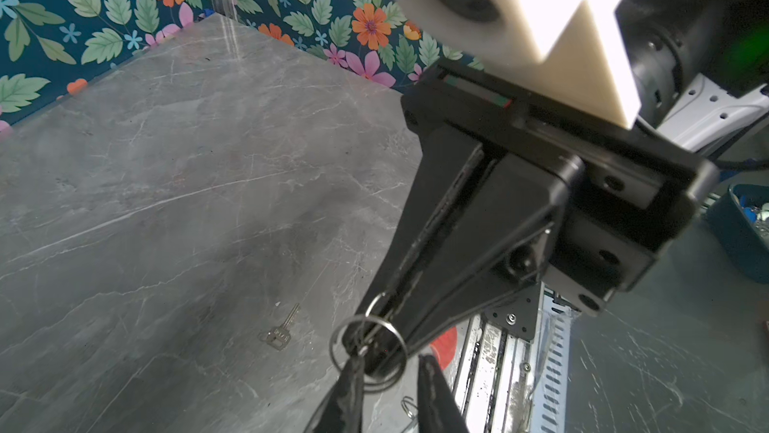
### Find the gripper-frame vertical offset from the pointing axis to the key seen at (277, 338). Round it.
For the arm to point straight at the key seen at (277, 338), its up/down shift in the gripper frame is 23 cm down.

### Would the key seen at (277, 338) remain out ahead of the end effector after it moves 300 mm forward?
no

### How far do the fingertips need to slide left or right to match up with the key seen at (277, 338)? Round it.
Roughly 13 cm to the left for the key seen at (277, 338).

